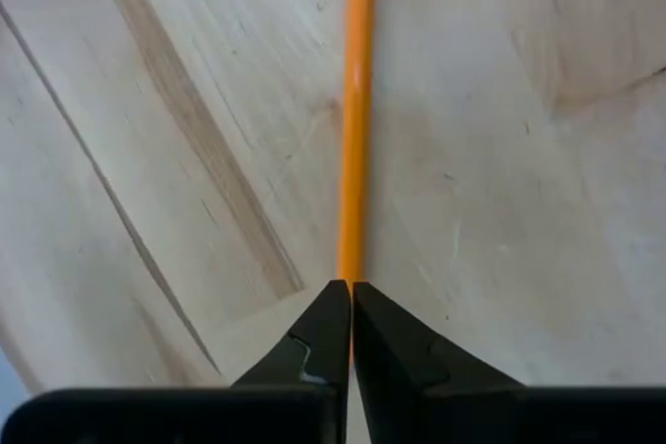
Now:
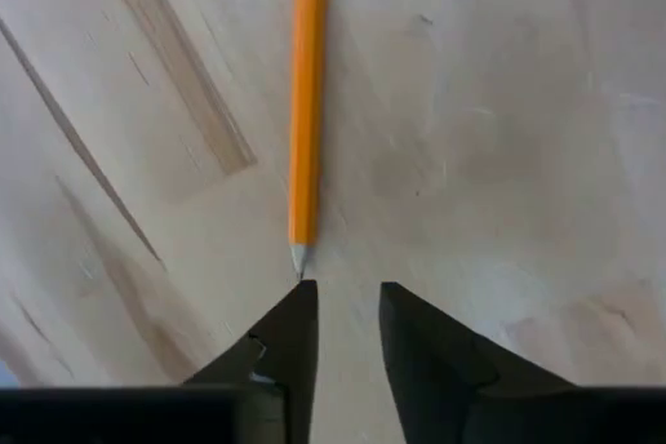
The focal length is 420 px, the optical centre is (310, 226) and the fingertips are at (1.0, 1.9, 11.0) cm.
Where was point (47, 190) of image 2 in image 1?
[126, 308]
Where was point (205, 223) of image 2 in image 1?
[259, 339]
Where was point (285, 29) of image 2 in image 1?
[332, 183]
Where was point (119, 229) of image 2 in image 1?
[183, 341]
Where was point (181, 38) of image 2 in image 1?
[246, 190]
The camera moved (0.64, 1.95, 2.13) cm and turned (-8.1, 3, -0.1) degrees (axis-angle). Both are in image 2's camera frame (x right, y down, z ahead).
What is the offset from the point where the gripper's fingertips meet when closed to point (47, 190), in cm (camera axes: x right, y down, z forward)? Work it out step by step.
Same point in image 1: (126, 308)
Lens distortion: small
With the camera's turn undone = (126, 308) rotated by (8.1, -3, 0.1) degrees = (103, 249)
Disparity in y = 249 - 190 = 59 px
Pixels from centre = 249 - 226 = 23 px
Depth = (focal length * move down - pixels from centre * move ahead) / disparity = (420 * 1.95 - 23 * 2.13) / 59 = (819 - 48.99) / 59 = 770.01 / 59 = 13.1 cm
Right of the camera = (x - centre x) * depth / focal length = (47 - 310) * 13.1 / 420 = -8.2 cm
Down from the camera = (y - centre y) * depth / focal length = (190 - 226) * 13.1 / 420 = -1.1 cm
Offset = (right, down, depth) - fingertips = (-8.2, -1.1, 13.1) - (1.0, 1.9, 11.0) = (-9.2, -3.0, 2.1) cm
Is that point where the fingertips would close? no
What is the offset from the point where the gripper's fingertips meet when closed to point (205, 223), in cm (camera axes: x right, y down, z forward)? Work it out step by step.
Same point in image 1: (259, 339)
Lens distortion: small
With the camera's turn undone = (259, 339) rotated by (8.1, -3, 0.1) degrees = (238, 278)
Disparity in y = 278 - 223 = 55 px
Pixels from centre = 278 - 226 = 52 px
Depth = (focal length * move down - pixels from centre * move ahead) / disparity = (420 * 1.95 - 52 * 2.13) / 55 = (819 - 110.76) / 55 = 708.24 / 55 = 12.9 cm
Right of the camera = (x - centre x) * depth / focal length = (205 - 310) * 12.9 / 420 = -3.2 cm
Down from the camera = (y - centre y) * depth / focal length = (223 - 226) * 12.9 / 420 = -0.1 cm
Offset = (right, down, depth) - fingertips = (-3.2, -0.1, 12.9) - (1.0, 1.9, 11.0) = (-4.2, -2.0, 1.9) cm
Is that point where the fingertips would close? no
